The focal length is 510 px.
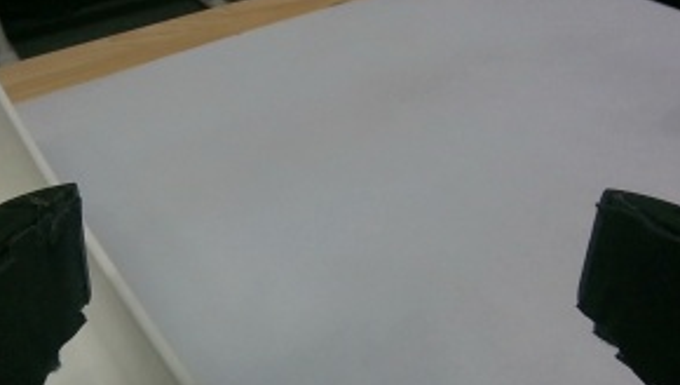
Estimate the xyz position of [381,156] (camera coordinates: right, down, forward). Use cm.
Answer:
(2.5, -2.3, 32.9)

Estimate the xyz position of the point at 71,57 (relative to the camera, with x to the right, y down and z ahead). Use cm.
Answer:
(-23.2, -11.7, 41.6)

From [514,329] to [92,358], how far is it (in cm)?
19.0

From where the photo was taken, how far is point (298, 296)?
0.245 metres

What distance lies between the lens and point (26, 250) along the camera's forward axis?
0.219 ft

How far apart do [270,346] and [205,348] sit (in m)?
0.029

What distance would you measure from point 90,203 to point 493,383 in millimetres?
223

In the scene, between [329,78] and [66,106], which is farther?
[329,78]

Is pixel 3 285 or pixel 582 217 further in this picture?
pixel 582 217

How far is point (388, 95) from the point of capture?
38.4cm

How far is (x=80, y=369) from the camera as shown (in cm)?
20.2

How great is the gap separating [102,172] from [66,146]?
0.037m

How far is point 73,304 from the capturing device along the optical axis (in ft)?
0.257

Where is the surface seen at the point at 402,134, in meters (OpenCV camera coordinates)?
(0.041, -0.039, 0.349)

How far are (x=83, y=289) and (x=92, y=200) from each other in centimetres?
21.6

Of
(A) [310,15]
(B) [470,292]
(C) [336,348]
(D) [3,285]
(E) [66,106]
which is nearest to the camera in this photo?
(D) [3,285]

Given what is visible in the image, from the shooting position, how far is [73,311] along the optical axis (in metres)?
0.079

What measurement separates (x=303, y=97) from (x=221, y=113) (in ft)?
0.203

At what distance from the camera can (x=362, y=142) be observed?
1.110 feet

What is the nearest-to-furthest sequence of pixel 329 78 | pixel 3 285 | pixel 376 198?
pixel 3 285
pixel 376 198
pixel 329 78

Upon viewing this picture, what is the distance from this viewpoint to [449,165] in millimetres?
330

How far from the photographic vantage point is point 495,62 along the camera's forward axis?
43.6cm

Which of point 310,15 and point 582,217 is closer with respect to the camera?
point 582,217
